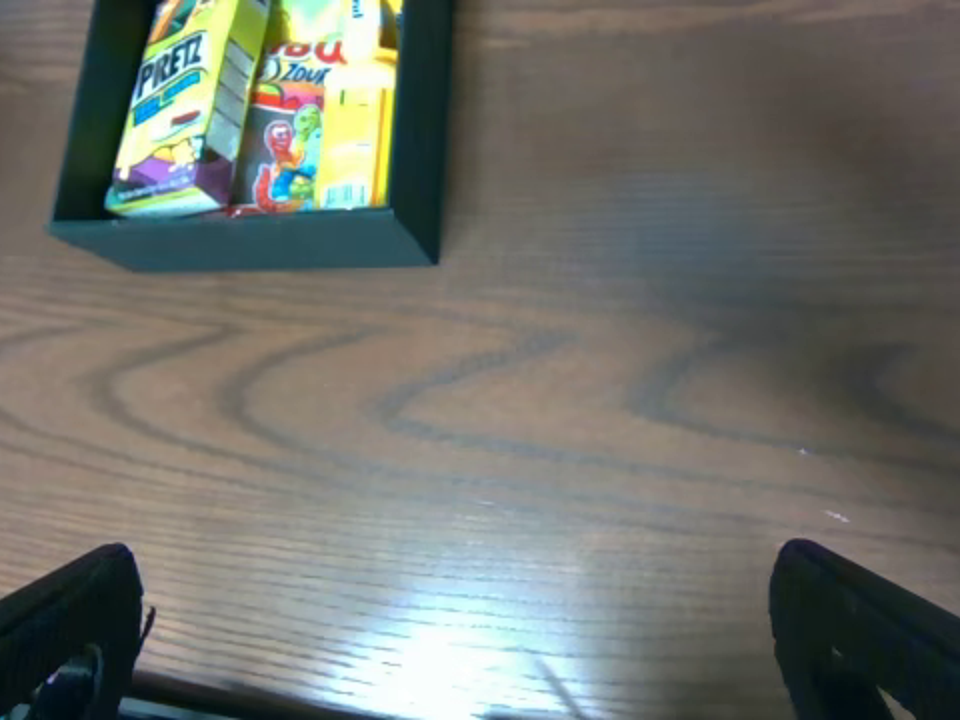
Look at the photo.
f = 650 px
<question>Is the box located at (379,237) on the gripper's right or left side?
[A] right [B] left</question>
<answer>[B] left</answer>
